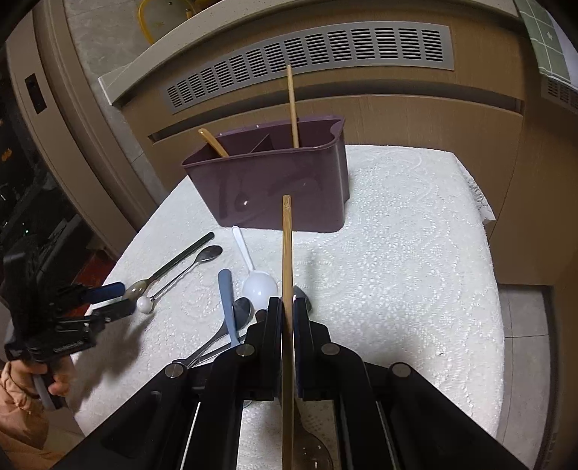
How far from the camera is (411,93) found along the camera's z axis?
0.296 m

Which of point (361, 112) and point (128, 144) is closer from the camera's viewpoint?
point (361, 112)

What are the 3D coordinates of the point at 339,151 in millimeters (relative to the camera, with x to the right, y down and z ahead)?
(49, -81, 211)

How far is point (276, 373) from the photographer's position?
0.064m

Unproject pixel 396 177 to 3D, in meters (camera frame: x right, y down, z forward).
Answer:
(0.152, -0.082, 0.296)

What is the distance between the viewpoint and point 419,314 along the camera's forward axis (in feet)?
0.538

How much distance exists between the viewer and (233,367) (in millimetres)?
63

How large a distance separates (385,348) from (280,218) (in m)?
0.177

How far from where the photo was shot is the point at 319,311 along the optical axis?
19.5 centimetres

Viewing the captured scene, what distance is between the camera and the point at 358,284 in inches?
7.98

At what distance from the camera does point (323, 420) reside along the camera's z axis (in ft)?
0.417

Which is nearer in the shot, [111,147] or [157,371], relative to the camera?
[157,371]

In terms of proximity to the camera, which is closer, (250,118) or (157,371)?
(157,371)

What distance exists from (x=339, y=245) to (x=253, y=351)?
186 millimetres

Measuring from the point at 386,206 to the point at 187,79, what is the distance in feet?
1.524

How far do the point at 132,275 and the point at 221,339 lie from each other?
0.704 feet

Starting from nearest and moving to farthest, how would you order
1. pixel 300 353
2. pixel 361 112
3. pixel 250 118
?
1. pixel 300 353
2. pixel 361 112
3. pixel 250 118

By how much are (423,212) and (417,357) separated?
0.168 meters

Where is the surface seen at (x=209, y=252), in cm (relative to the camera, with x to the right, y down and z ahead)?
(-10.2, 2.2, 28.6)

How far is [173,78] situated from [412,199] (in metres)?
0.530

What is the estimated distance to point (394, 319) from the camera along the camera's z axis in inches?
6.63

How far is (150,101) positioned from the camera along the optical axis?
441mm

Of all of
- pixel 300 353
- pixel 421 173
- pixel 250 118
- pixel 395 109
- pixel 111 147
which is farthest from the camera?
pixel 111 147
